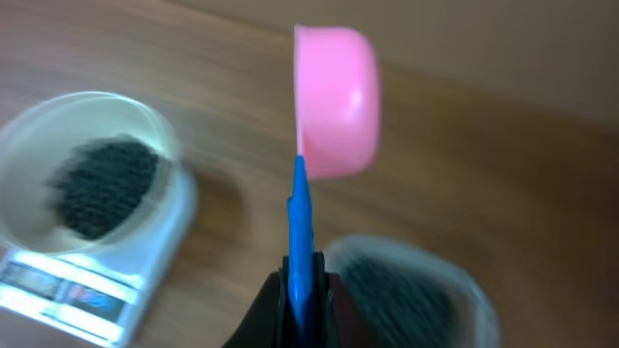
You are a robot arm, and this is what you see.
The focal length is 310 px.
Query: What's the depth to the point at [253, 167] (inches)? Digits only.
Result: 16.1
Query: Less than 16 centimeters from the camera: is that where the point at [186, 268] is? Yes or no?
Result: No
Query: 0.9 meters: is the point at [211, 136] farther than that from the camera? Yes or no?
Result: No
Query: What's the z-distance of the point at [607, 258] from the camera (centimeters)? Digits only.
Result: 38.5
